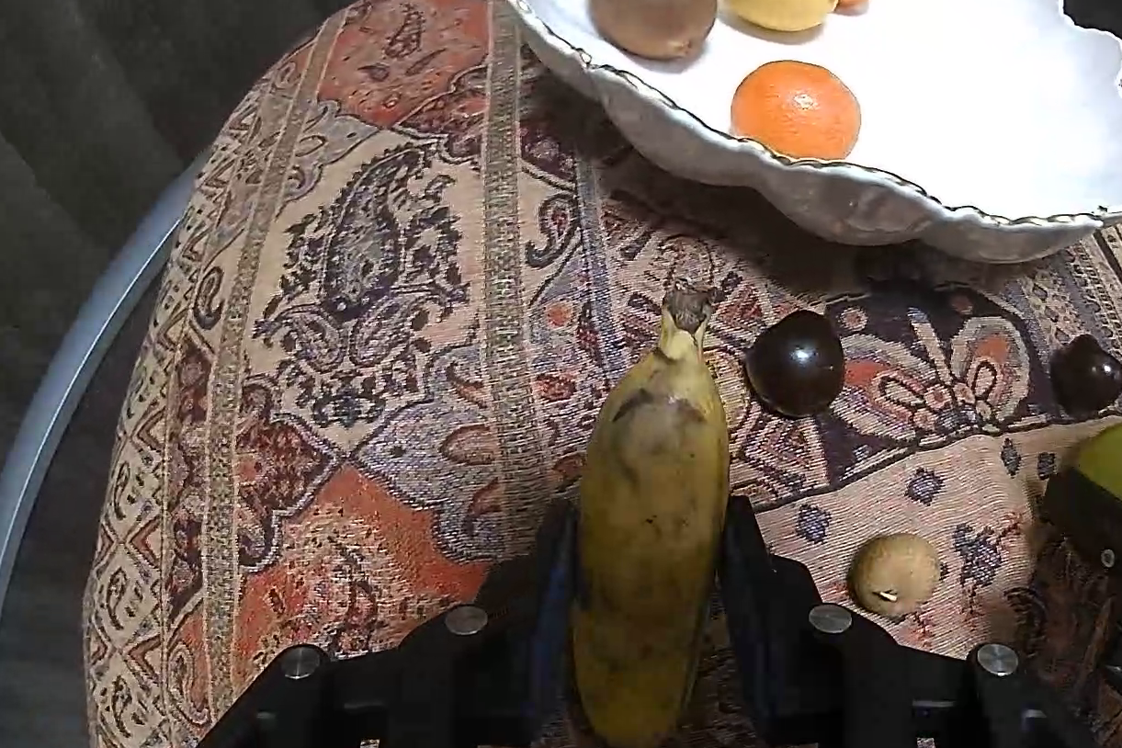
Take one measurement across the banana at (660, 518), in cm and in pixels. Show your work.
Physical span ~ 2.7 cm
Opposite edges: (580, 505), (721, 529)
Span in pixels = sqrt((721 - 580)**2 + (529 - 505)**2) = 143 px
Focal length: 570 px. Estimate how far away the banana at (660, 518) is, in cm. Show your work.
Distance from the camera = focal length * physical span / span in pixels = 570 * 2.7 / 143 = 10.8 cm
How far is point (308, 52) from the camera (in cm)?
24.1
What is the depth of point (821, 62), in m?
0.227
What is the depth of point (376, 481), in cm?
14.7
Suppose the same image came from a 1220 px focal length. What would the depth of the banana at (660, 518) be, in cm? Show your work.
Distance from the camera = focal length * physical span / span in pixels = 1220 * 2.7 / 143 = 23.0 cm
